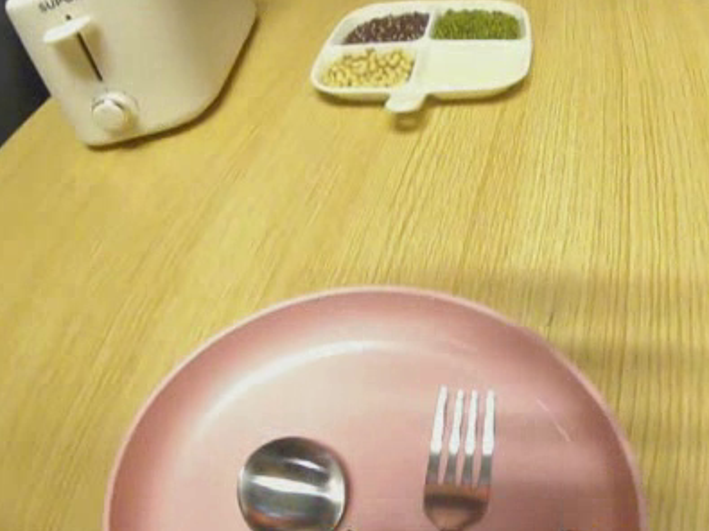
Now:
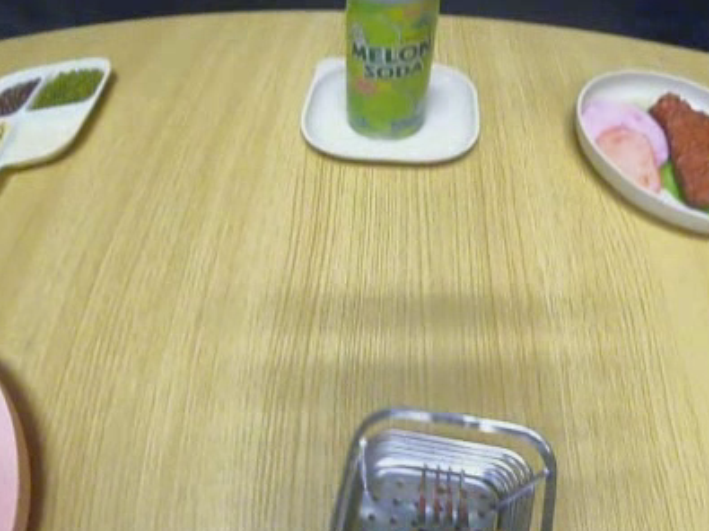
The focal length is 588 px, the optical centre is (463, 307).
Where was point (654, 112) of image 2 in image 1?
out of view
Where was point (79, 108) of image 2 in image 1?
[514, 46]
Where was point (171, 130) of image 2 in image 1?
[638, 88]
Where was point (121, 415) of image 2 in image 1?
out of view
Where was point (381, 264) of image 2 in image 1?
out of view
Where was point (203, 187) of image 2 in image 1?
out of view
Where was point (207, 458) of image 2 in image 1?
out of view
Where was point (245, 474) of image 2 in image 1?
out of view
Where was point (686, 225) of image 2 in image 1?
out of view
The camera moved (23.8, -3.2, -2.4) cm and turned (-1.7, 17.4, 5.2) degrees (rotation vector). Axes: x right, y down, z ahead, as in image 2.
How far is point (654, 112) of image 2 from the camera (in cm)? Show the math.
Same point in image 1: out of view, so can't triangulate
Depth ≈ 47.4 cm
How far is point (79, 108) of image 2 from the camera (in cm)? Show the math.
Same point in image 1: (514, 46)
Lens distortion: too large to triangulate
Depth ≈ 42.5 cm
